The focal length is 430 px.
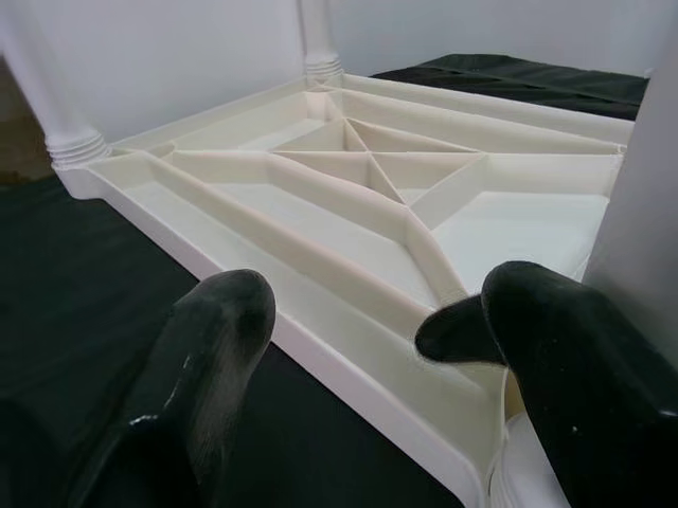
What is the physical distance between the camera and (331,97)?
523 millimetres

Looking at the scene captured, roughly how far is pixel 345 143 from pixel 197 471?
0.41m

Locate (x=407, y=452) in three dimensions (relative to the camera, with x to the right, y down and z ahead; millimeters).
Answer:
(24, 76, 161)

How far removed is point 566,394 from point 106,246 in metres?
0.35

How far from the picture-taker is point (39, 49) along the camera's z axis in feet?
1.19

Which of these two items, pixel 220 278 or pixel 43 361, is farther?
pixel 43 361

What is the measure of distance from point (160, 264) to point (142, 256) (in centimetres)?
2.3

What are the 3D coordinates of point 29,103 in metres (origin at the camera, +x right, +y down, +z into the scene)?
(-0.272, -0.130, 0.368)

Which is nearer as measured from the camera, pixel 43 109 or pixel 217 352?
pixel 217 352

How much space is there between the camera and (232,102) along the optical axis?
0.52m

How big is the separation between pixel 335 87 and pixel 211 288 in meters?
0.51

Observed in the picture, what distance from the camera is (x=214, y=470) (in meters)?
0.07

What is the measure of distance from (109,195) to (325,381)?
30.1cm

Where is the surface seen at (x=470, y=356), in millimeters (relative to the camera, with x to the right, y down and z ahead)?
(32, 26, 107)

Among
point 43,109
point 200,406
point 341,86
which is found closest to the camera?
point 200,406

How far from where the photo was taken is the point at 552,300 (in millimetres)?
75

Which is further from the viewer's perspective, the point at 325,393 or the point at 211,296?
the point at 325,393

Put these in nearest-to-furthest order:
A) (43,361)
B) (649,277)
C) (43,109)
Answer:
(649,277) → (43,361) → (43,109)

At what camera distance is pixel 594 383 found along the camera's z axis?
6.2cm

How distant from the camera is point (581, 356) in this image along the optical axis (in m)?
0.07

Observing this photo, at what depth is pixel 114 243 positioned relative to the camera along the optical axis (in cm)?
33.6

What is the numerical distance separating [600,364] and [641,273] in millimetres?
35

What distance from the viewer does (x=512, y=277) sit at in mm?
88
